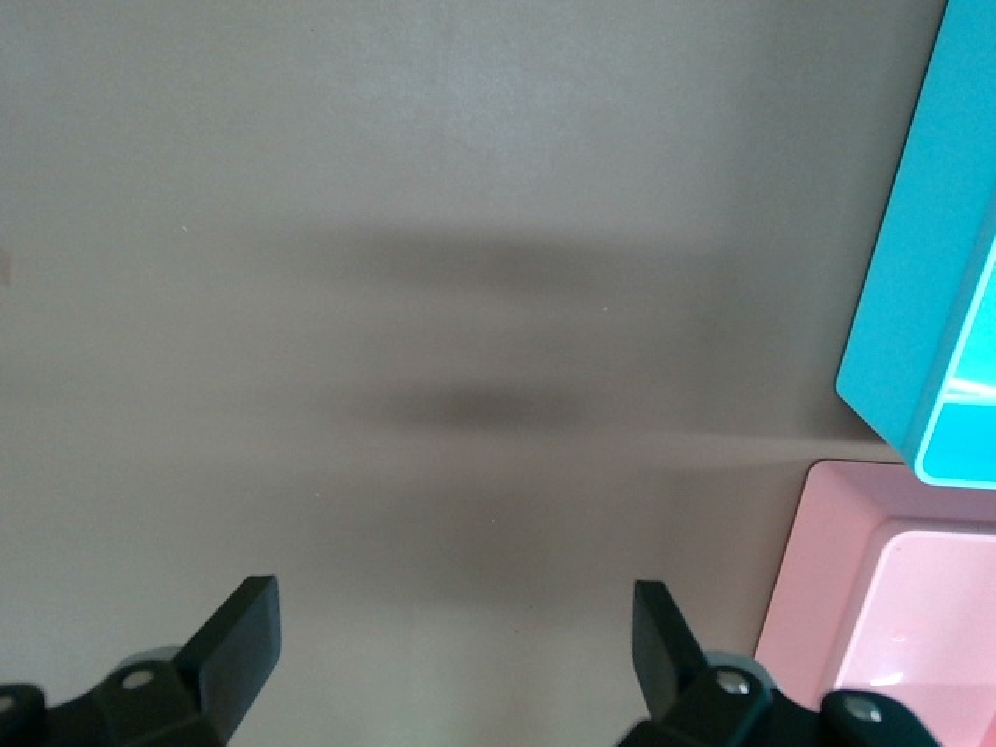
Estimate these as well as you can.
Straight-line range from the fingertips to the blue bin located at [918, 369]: 29.0 centimeters.
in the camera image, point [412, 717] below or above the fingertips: Below.
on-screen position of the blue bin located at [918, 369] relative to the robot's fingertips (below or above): Above.
